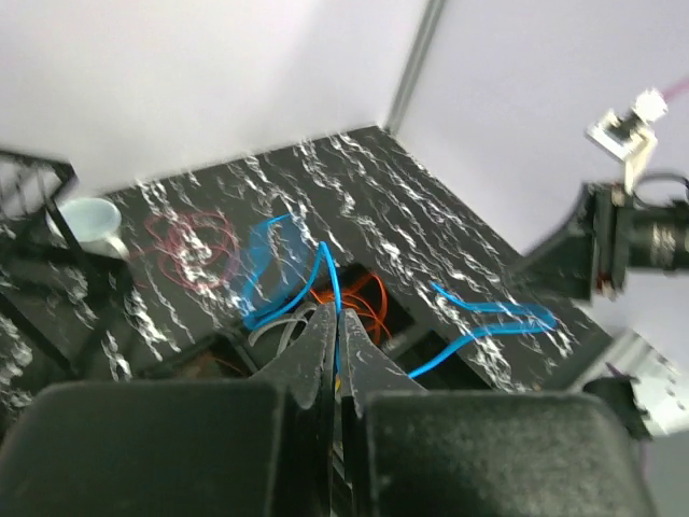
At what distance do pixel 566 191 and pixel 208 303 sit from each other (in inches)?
28.01

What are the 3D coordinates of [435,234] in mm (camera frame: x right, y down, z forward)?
(187, -59, 878)

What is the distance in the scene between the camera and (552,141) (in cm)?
82.1

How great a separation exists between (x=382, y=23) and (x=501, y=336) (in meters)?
0.67

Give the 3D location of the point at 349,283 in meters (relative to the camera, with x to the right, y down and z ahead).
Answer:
(0.005, 0.036, 0.719)

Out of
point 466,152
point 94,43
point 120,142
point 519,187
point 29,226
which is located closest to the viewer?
point 29,226

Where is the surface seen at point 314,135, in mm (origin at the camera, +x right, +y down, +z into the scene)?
(-74, -300, 990)

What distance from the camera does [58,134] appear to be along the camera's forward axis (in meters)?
0.63

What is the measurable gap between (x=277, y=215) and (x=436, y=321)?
0.36 metres

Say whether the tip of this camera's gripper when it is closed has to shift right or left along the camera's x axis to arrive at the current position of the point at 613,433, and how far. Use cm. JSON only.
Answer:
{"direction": "right", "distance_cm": 2.3}

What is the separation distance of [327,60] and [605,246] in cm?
69.3

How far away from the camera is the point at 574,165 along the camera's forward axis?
80.5 centimetres

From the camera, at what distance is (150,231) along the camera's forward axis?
2.362 feet

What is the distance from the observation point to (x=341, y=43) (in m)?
0.84

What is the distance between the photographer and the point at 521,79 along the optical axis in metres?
0.82

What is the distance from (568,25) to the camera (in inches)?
28.60

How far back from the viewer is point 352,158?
976 mm

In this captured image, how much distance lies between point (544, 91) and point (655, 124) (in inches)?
7.95

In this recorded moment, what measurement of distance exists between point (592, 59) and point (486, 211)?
14.08 inches

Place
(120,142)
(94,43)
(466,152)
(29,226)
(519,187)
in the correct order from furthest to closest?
(466,152) → (519,187) → (120,142) → (94,43) → (29,226)

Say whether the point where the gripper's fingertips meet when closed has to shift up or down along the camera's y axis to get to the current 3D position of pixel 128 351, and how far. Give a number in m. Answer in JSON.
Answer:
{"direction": "down", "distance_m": 0.105}

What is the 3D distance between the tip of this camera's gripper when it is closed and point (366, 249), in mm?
661

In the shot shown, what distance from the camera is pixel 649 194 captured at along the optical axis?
723mm

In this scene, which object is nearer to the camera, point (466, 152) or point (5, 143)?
point (5, 143)

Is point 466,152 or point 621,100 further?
point 466,152

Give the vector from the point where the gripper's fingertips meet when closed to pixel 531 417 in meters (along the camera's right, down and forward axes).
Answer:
(0.017, -0.007, -0.115)

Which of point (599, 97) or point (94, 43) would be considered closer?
point (94, 43)
